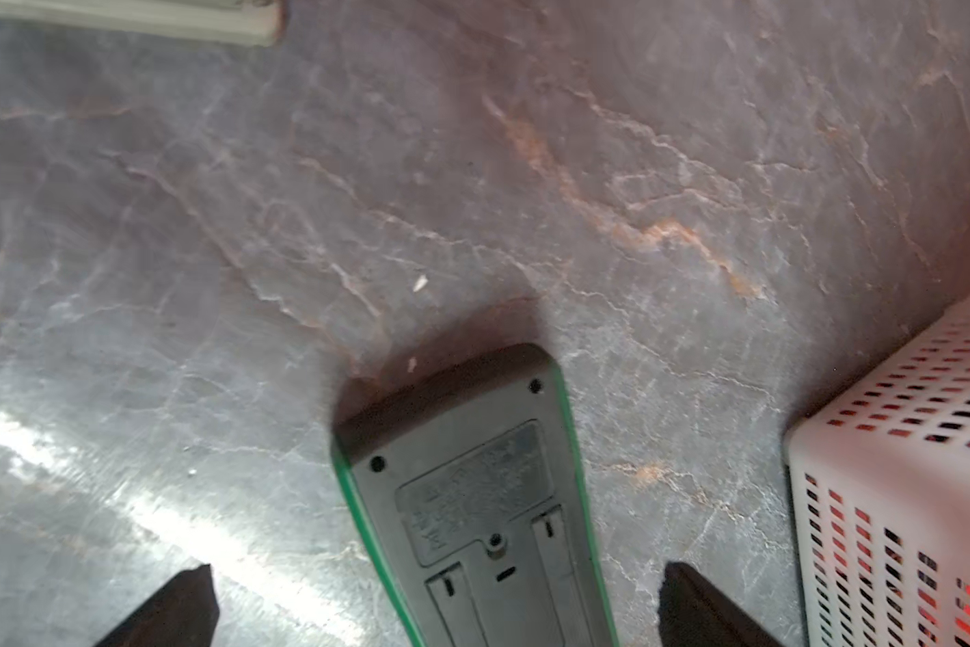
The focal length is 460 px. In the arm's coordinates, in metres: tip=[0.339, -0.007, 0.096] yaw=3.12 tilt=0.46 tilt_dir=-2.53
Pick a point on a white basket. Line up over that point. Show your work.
White basket: at (941, 466)
Spot straight below the gripper: (368, 462)
Error right in the image ≈ 0.236 m
Error up in the image ≈ -0.026 m
Image right, in the arm's axes = (cos(yaw), sin(yaw)) = (cos(3.12), sin(3.12)) = (-1.000, 0.022)
Image up, in the arm's axes = (-sin(yaw), cos(yaw)) = (-0.022, -1.000)
Move = error right × image right + error up × image up = 0.236 × (-1.000, 0.022) + (-0.026) × (-0.022, -1.000) = (-0.235, 0.031) m
New position = tip + move = (0.339, -0.007) + (-0.235, 0.031) = (0.104, 0.024) m
Distance to move = √((-0.235)² + 0.031²) = 0.237 m
Already lined up (within 0.02 m)? 0.237 ≥ 0.02, so no
